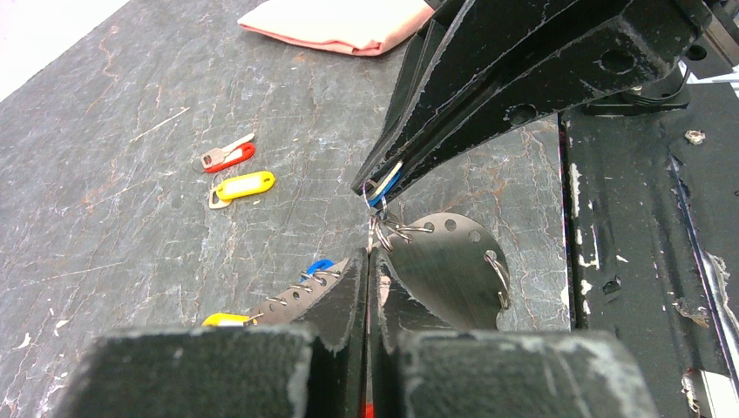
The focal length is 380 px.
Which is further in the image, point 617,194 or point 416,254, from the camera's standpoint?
point 617,194

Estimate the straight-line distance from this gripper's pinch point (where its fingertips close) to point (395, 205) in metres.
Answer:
0.12

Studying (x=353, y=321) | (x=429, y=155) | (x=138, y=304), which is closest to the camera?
(x=353, y=321)

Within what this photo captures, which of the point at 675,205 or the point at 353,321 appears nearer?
the point at 353,321

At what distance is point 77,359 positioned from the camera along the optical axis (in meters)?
0.24

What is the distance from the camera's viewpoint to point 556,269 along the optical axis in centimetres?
21.9

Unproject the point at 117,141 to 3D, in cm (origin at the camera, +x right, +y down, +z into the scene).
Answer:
(-27.3, -7.3, 39.5)

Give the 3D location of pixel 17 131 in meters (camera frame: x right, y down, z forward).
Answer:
(-0.434, -0.096, 0.453)

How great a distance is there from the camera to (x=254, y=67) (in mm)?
434

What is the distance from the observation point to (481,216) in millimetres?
252

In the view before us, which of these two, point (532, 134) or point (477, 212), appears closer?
point (477, 212)

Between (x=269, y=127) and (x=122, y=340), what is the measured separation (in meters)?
0.34

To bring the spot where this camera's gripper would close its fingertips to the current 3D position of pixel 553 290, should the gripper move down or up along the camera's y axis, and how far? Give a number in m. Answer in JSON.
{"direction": "down", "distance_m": 0.027}

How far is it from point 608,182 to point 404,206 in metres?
0.14

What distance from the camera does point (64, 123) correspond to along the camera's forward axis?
44.3 centimetres

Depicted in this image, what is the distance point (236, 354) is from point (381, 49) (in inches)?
15.07

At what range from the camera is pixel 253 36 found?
485 millimetres

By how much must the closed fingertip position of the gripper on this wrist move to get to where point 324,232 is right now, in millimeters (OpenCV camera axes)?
(-34, -3, 119)

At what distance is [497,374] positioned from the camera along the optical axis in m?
0.03

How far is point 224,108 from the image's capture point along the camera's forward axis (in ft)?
1.29

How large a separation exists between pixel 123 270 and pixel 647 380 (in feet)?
1.12

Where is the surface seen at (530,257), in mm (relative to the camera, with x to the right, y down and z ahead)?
(94, 28, 227)

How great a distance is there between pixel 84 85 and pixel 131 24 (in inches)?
6.61

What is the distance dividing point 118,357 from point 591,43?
0.11 metres

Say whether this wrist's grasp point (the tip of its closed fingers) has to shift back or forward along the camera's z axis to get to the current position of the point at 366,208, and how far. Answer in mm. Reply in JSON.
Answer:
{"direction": "forward", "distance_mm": 125}

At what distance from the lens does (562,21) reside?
0.10 metres

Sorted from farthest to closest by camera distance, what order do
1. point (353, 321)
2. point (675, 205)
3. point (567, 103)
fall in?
point (675, 205) > point (567, 103) > point (353, 321)
